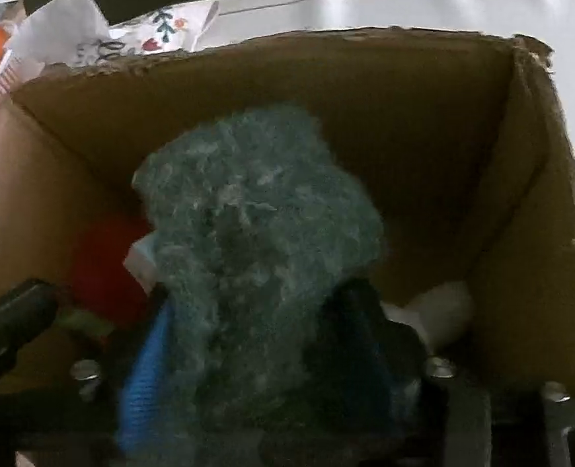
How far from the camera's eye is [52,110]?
0.176 metres

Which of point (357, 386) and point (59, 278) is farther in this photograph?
point (59, 278)

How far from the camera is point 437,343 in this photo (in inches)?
7.24

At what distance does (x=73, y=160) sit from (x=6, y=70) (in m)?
0.270

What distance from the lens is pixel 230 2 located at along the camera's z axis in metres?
0.383

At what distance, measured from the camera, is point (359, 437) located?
0.229 ft

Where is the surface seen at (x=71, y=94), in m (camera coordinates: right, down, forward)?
(-0.100, -0.063, 0.161)

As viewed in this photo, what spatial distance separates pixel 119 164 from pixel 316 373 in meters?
0.170

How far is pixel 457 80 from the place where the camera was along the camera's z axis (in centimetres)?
12.3

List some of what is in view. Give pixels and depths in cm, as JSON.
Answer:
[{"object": "dark green woolly cloth", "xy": [260, 259], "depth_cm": 11.2}, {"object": "open cardboard box", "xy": [544, 166], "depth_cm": 10.0}]

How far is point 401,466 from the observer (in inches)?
2.68

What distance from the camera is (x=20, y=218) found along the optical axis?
181mm

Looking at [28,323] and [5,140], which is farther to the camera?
[5,140]

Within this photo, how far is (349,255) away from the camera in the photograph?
4.64 inches

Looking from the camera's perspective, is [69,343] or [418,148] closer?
[418,148]

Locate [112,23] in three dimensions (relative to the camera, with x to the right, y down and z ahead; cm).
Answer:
(-22.2, -26.4, 43.3)

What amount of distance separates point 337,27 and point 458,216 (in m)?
0.216

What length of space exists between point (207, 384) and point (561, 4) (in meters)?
0.424
